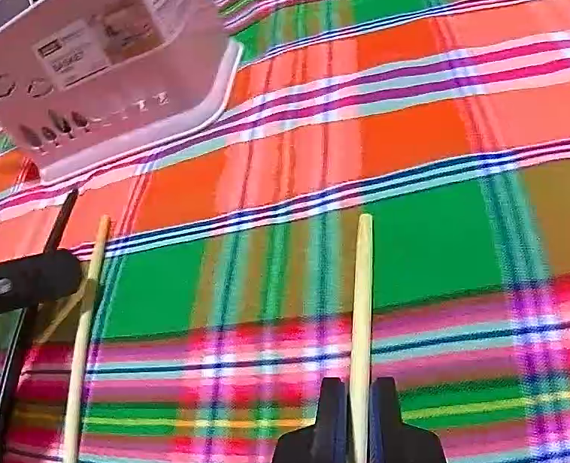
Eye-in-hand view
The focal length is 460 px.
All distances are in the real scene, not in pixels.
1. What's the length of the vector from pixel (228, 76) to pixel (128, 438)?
21.2 centimetres.
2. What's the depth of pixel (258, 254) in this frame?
17.4 centimetres.
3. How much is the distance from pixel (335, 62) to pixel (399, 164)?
9.8 centimetres.
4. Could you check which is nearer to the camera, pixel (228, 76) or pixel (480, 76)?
Pixel (480, 76).
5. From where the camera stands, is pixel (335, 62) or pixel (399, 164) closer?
Pixel (399, 164).
